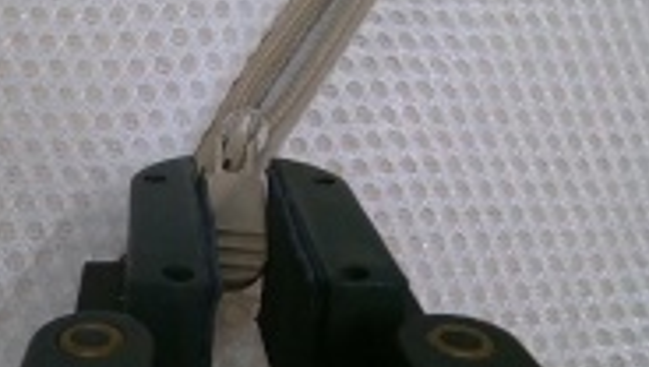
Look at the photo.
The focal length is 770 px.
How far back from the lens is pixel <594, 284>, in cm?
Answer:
14.2 centimetres
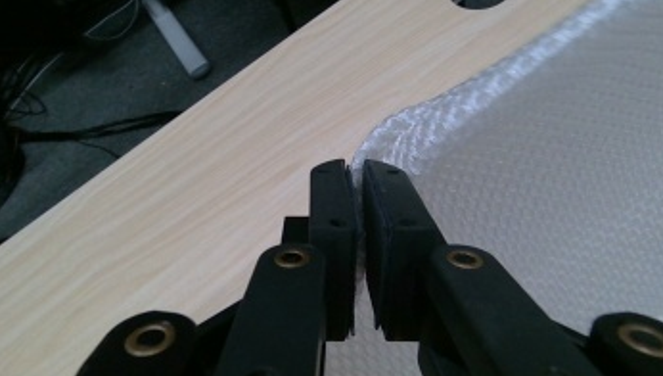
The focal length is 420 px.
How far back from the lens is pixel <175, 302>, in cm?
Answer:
27.1 centimetres
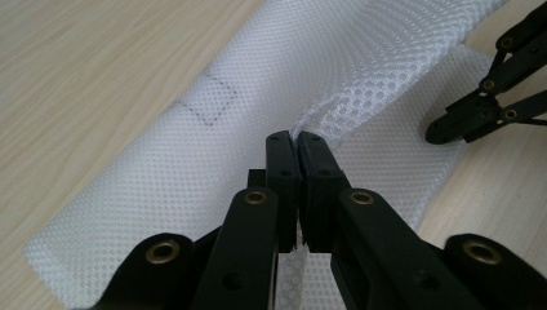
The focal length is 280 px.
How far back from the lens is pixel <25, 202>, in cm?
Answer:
20.5 centimetres
